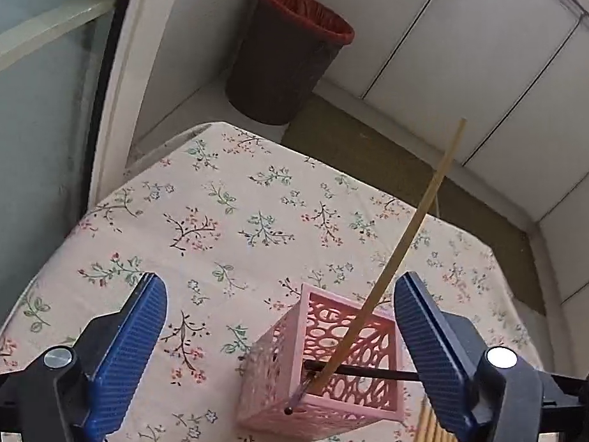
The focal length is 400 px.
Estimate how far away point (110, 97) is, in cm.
26.8
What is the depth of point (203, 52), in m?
0.842
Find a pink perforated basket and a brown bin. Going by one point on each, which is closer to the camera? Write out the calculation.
Pink perforated basket: pixel (298, 329), depth: about 21.2 cm
Brown bin: pixel (291, 41), depth: about 83.9 cm
Compare the depths: 21.2 < 83.9
Answer: pink perforated basket
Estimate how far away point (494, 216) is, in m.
1.258
